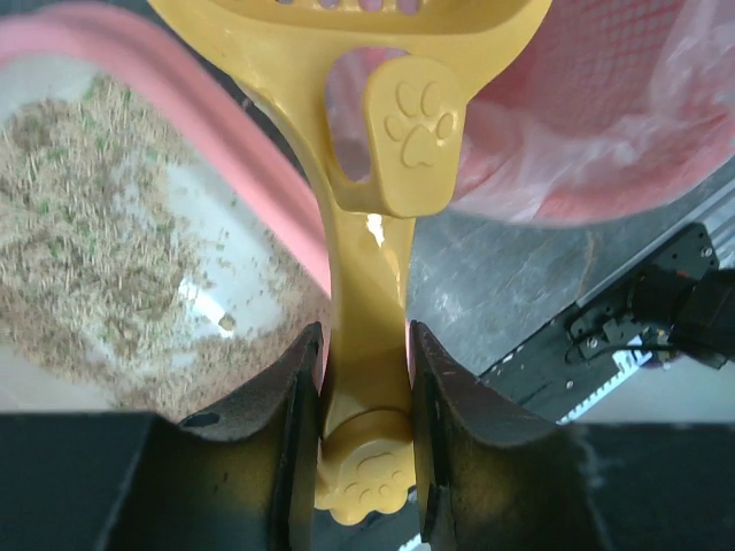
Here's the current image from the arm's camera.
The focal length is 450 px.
In this image, the depth of the spot at x=47, y=29 is roughly 202 mm.
Between the spot at x=593, y=149 and the spot at x=492, y=133, the distance is 52 mm.
The spot at x=443, y=194 appears at a camera distance of 95 mm.
The distance between the lens and the spot at x=432, y=237 is 437 mm.
The depth at the spot at x=593, y=149 is 221 mm.
The estimated depth of the spot at x=492, y=133 from the camera is 218 mm.
As for the spot at x=604, y=418 and the spot at x=428, y=232, the farther away is the spot at x=604, y=418.
